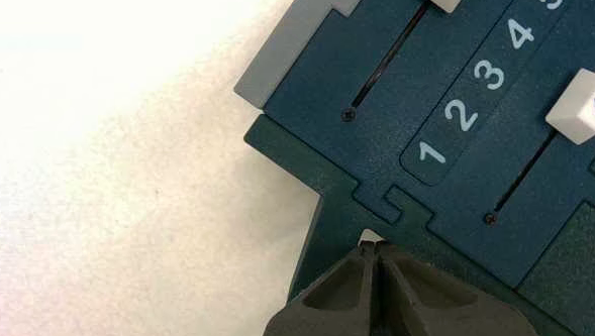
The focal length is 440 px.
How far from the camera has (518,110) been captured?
129 mm

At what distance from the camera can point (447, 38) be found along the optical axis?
0.128 m

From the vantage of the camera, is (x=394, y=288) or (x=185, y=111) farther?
(x=185, y=111)

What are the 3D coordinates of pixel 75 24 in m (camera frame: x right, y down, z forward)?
(-0.077, -0.050, 0.163)

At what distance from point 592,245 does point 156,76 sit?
16.0 cm

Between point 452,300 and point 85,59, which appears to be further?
point 85,59

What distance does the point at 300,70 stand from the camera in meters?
0.130

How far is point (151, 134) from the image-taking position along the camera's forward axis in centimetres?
16.6

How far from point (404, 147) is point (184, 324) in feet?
0.359

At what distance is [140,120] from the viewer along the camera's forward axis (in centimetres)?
16.6

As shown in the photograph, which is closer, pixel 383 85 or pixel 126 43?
pixel 383 85

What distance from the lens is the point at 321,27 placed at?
129mm

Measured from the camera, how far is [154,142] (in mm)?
166

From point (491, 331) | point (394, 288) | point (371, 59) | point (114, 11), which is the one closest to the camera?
point (491, 331)

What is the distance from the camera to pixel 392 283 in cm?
10.7

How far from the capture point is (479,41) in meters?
0.128

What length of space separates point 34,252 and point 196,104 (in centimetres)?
8.2

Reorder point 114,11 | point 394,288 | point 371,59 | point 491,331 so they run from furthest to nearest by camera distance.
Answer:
point 114,11 → point 371,59 → point 394,288 → point 491,331

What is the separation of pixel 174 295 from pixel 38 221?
0.056m

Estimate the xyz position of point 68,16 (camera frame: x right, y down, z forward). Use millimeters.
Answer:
(-79, -53, 163)

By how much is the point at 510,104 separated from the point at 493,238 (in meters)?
0.043

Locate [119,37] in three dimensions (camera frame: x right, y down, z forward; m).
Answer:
(-0.062, -0.046, 0.163)

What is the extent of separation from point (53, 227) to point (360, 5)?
135 mm
